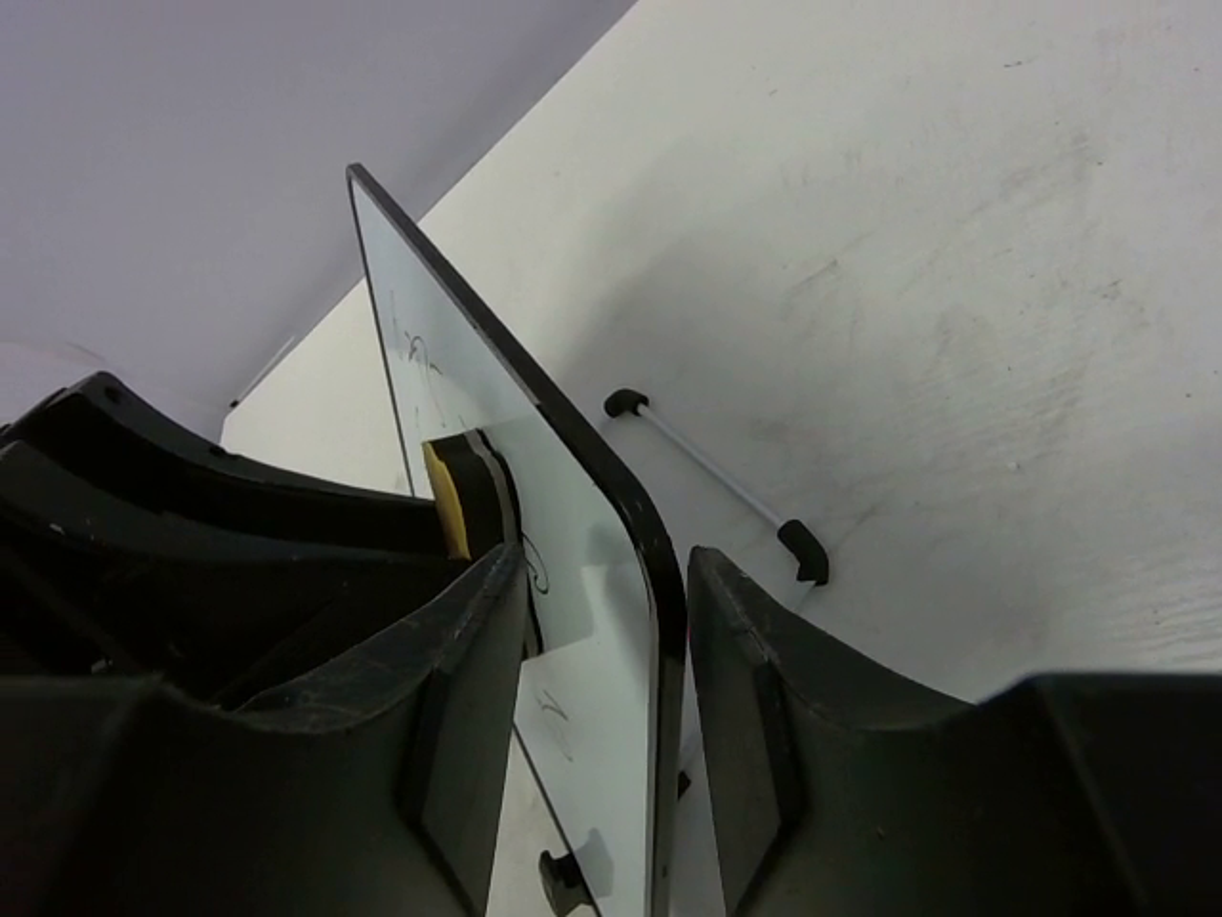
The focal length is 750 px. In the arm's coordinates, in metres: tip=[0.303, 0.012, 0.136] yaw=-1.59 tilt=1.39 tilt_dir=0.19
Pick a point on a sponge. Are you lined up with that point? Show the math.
Sponge: pixel (453, 501)
Going straight down, the gripper lands at: (599, 552)
Gap right in the image ≈ -0.067 m
Gap up in the image ≈ 0.031 m
Image right, in the arm's axes = (cos(yaw), sin(yaw)) = (cos(-1.59), sin(-1.59)) = (-0.019, -1.000)
Image up, in the arm's axes = (-sin(yaw), cos(yaw)) = (1.000, -0.019)
Move = gap right * image right + gap up * image up = -0.067 * (-0.019, -1.000) + 0.031 * (1.000, -0.019) = (0.032, 0.066) m
Goal = tip + move = (0.303, 0.012) + (0.032, 0.066) = (0.335, 0.078) m
Length of the move = sqrt(0.032^2 + 0.066^2) = 0.073 m
Lined up (within 0.02 m)? 0.073 >= 0.02, so no
